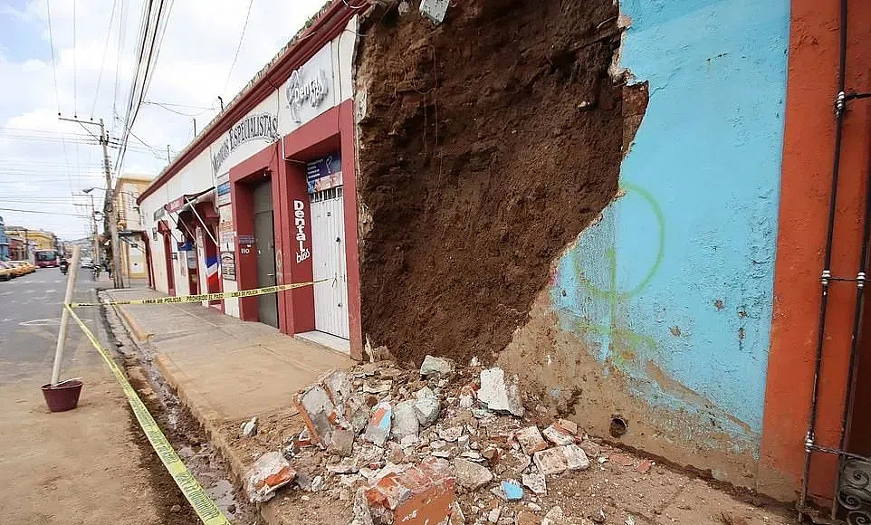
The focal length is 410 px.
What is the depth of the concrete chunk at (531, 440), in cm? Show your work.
Endpoints: (524, 427), (537, 451)
Actual size ~ 18.2 cm
Size in pixels = sqrt((537 - 524)**2 + (451 - 427)**2) = 27 px
Depth = focal length * actual size / size in pixels = 410 * 18.2 / 27 = 276.4 cm
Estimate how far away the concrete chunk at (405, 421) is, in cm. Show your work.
Endpoints: (405, 400), (405, 441)
Actual size ~ 29.6 cm
Size in pixels = 441 - 400 = 41 px
Depth = focal length * actual size / size in pixels = 410 * 29.6 / 41 = 296.0 cm
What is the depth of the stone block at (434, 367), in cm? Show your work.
Endpoints: (421, 364), (453, 370)
Actual size ~ 31.1 cm
Size in pixels = sqrt((453 - 421)**2 + (370 - 364)**2) = 33 px
Depth = focal length * actual size / size in pixels = 410 * 31.1 / 33 = 386.4 cm
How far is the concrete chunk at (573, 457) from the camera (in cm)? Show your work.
Endpoints: (560, 447), (588, 466)
Actual size ~ 21.6 cm
Size in pixels = sqrt((588 - 560)**2 + (466 - 447)**2) = 34 px
Depth = focal length * actual size / size in pixels = 410 * 21.6 / 34 = 260.5 cm
